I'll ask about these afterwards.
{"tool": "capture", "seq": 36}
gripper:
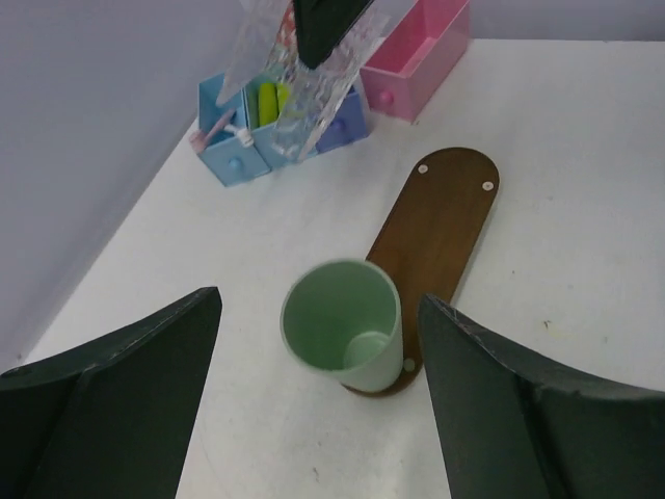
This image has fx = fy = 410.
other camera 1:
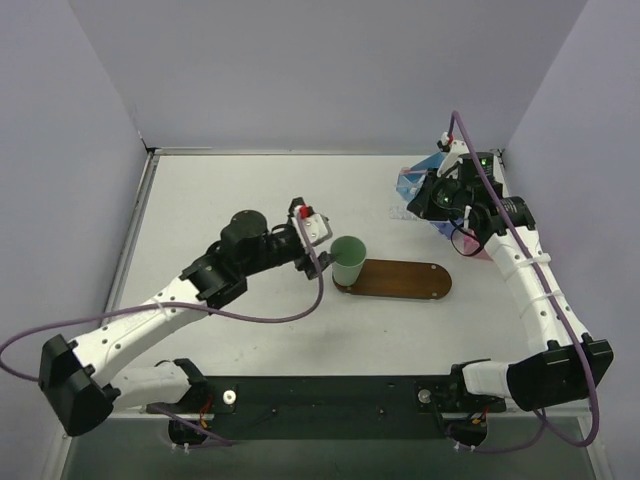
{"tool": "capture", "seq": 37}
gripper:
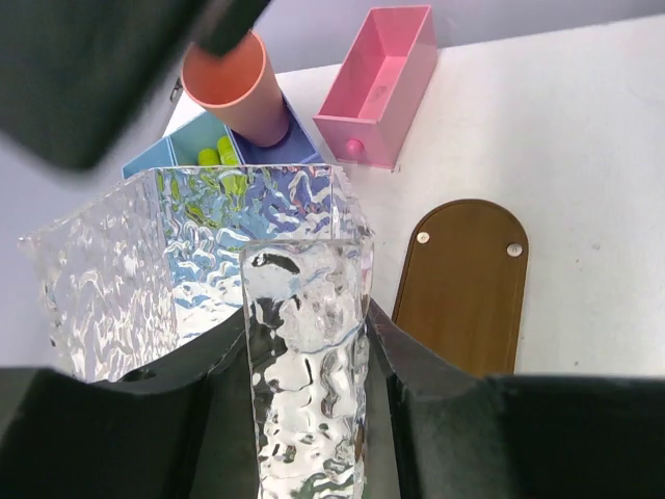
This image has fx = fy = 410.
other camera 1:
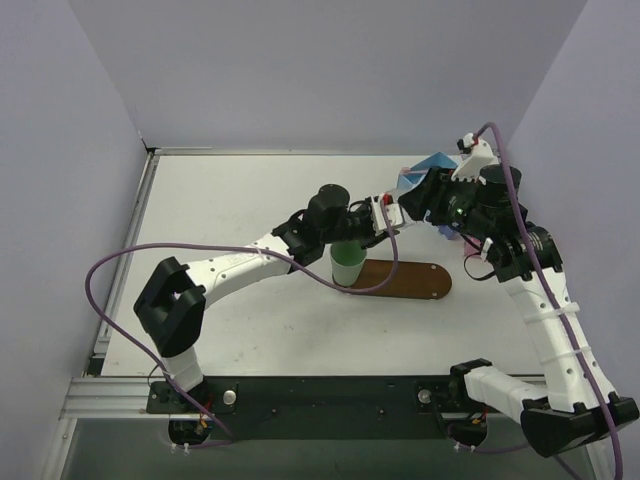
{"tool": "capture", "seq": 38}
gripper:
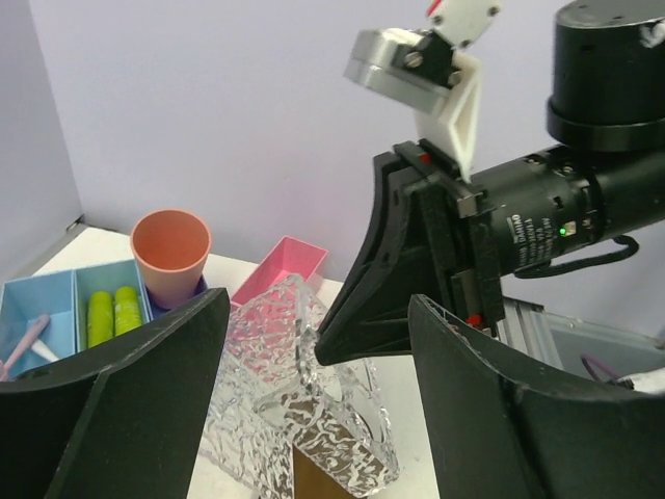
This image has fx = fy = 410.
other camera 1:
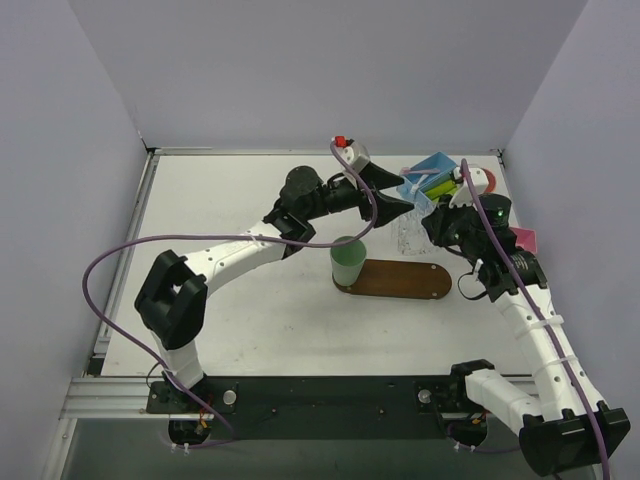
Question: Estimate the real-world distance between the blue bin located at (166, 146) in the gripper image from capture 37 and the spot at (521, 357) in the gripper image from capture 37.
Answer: about 18.0 inches

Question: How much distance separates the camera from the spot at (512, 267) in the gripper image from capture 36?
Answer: about 16.8 inches

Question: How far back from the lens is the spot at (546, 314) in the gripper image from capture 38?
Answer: about 27.3 inches

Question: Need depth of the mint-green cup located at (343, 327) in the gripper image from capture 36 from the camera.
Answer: about 15.1 inches

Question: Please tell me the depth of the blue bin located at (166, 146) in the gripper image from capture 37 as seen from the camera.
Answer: about 20.0 inches

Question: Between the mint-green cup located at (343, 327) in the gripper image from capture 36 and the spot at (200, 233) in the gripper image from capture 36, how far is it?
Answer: about 11.3 inches

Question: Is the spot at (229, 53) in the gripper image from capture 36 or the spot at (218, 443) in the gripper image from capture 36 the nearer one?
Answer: the spot at (218, 443) in the gripper image from capture 36

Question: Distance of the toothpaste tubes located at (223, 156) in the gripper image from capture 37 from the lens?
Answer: about 20.2 inches

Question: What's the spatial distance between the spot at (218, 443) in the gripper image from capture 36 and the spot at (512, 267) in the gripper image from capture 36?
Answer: about 14.1 inches

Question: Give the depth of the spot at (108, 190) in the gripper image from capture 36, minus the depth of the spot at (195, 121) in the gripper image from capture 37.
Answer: 5.7 inches

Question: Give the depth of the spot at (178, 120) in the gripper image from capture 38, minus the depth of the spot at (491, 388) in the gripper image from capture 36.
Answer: 20.6 inches

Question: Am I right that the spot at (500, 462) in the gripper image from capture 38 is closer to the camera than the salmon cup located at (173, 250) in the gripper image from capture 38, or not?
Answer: yes

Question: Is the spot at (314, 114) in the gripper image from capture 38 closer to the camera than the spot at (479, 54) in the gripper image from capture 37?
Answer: no

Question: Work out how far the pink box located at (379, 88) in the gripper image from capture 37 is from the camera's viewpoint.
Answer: about 19.9 inches

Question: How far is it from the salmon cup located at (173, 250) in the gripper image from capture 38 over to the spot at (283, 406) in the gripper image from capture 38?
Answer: about 15.5 inches

